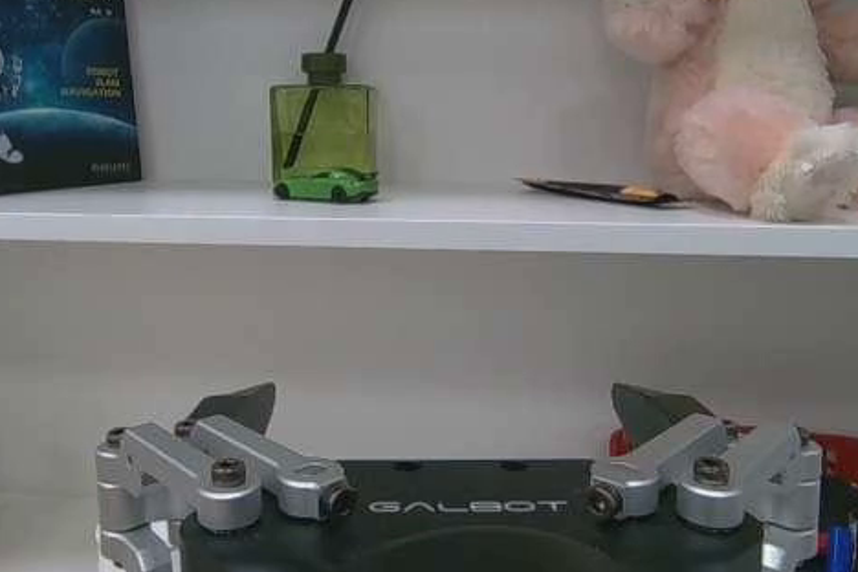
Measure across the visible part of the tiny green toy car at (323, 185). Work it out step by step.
Real span ≈ 7.6 cm
Edges: (275, 185), (376, 185)
Span in pixels = 376 − 275 = 101 px
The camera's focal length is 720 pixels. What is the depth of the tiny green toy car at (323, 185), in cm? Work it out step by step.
Depth = focal length × real span ÷ span in pixels = 720 × 7.6 ÷ 101 = 54.2 cm
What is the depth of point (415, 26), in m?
0.650
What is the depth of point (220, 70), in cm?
67.5
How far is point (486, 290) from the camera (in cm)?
68.2
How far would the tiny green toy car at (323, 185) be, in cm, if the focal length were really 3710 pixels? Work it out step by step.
Depth = focal length × real span ÷ span in pixels = 3710 × 7.6 ÷ 101 = 279.2 cm
